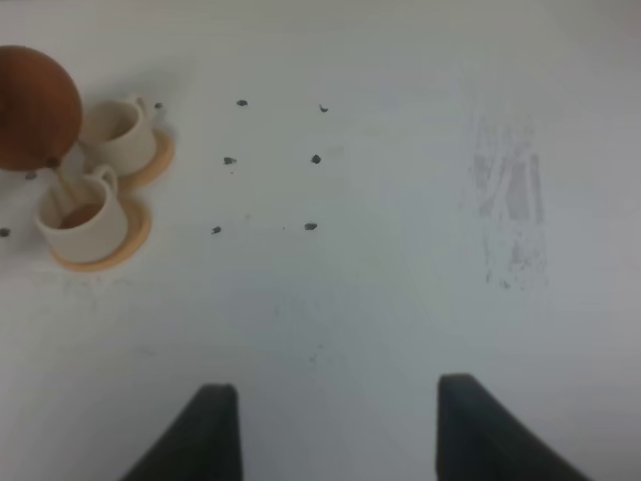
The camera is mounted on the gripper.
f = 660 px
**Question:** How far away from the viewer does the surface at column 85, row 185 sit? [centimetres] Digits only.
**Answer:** 48.1

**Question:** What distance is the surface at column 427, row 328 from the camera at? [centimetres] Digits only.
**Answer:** 41.3

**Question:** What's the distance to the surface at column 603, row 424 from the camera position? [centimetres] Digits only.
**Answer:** 36.1

